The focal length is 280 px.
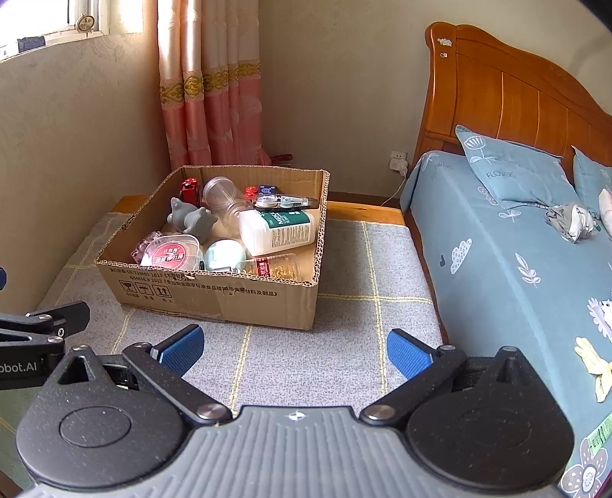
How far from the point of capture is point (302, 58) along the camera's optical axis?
1.02m

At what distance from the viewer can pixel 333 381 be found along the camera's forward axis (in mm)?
266

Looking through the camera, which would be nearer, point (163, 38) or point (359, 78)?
point (163, 38)

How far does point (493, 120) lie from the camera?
931 mm

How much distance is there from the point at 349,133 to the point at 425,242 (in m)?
0.64

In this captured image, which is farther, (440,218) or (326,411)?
(440,218)

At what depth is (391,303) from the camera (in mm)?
340

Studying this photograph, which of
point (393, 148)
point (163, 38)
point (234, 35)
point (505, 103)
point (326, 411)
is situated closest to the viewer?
point (326, 411)

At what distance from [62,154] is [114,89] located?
0.20 metres

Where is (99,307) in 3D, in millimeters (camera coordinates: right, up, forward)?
(-259, -58, 307)

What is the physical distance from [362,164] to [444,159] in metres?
0.47

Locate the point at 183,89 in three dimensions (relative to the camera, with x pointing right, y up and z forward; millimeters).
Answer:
(-269, 415, 552)

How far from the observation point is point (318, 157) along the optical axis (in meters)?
1.35

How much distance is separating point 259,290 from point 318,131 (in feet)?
3.93

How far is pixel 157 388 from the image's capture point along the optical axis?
0.207 feet

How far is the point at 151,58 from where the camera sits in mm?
509

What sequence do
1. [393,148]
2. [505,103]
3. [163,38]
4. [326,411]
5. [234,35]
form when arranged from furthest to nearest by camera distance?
[393,148]
[505,103]
[234,35]
[163,38]
[326,411]

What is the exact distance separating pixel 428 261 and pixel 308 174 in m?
0.74

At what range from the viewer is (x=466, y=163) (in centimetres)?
99.1

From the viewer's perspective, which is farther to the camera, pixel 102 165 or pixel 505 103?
pixel 505 103

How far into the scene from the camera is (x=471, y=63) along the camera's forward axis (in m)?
0.82

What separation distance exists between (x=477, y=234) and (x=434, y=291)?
29.7 cm

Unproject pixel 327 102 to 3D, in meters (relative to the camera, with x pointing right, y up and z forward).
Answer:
(0.147, 0.736, 1.154)
